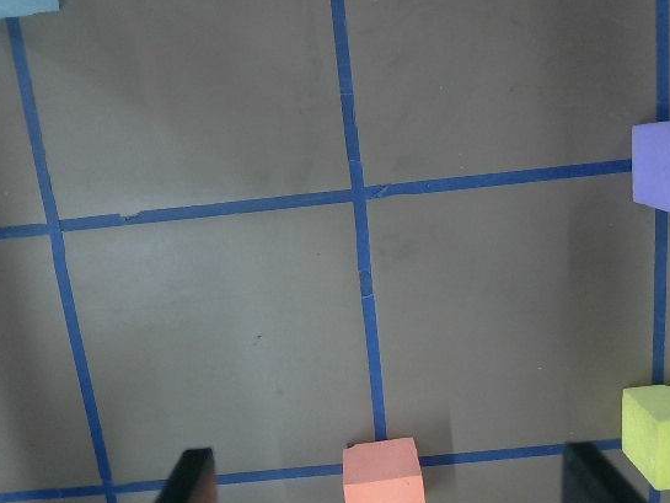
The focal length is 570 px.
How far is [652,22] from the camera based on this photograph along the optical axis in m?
0.417

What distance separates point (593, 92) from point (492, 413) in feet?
0.892

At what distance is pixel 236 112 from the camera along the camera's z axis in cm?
43.8

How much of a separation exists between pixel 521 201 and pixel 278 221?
192mm

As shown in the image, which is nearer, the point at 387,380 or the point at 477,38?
the point at 477,38

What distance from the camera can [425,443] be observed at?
494 mm

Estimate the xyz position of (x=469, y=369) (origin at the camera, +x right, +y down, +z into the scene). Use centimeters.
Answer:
(11.3, 9.9, 47.9)

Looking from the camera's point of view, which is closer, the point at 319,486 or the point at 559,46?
the point at 559,46

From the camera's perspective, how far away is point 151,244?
0.461 m

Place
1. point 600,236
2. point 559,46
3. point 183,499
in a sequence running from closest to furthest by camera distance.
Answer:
1. point 183,499
2. point 559,46
3. point 600,236

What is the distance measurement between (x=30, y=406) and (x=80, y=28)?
0.315 meters

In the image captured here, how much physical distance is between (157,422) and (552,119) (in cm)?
40.8

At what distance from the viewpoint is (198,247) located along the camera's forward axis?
461 mm

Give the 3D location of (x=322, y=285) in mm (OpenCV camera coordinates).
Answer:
(-10, 28, 466)

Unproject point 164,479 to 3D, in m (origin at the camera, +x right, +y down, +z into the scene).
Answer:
(-0.151, 0.201, 0.507)

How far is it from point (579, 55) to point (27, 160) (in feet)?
1.409

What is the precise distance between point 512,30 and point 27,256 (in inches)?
16.42

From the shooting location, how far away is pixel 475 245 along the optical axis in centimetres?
45.6

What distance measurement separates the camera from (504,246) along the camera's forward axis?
1.495 feet

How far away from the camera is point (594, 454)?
0.134 meters

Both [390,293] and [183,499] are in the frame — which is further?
[390,293]

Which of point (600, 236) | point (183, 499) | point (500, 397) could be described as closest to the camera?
point (183, 499)

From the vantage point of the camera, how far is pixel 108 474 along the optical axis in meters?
0.507
